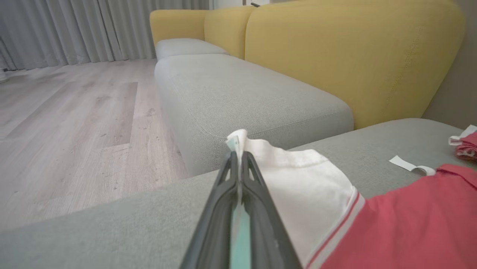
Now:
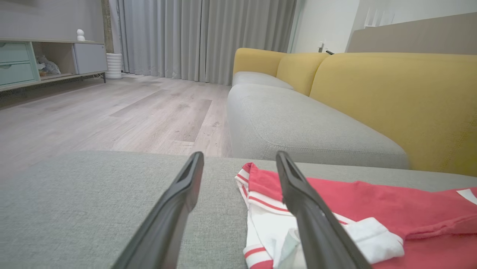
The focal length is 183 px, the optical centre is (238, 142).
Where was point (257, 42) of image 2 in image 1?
[173, 1]
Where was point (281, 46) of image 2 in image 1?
[202, 1]
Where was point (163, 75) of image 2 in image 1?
[65, 62]
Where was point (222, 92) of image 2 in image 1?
[148, 69]
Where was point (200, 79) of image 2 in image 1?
[116, 57]
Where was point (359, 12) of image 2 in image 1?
out of view
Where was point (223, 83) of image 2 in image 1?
[146, 56]
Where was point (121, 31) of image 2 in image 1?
out of view
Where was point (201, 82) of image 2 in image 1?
[118, 60]
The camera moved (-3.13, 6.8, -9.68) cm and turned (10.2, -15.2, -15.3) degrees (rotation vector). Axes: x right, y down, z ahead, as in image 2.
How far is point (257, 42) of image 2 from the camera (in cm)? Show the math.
Same point in image 1: (173, 1)
Lens distortion: small
Corrected for the turn = (173, 1) rotated by (-10.2, 15.2, 15.3) degrees = (257, 46)
Disparity in y = 46 − 42 = 4 px, too small to triangulate
Depth by eye ≈ 322.1 cm
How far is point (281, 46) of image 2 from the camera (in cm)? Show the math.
Same point in image 1: (202, 1)
Lens distortion: small
Corrected for the turn = (202, 1) rotated by (-10.2, 15.2, 15.3) degrees = (282, 48)
Disparity in y = 48 − 46 = 2 px, too small to triangulate
Depth by eye ≈ 327.5 cm
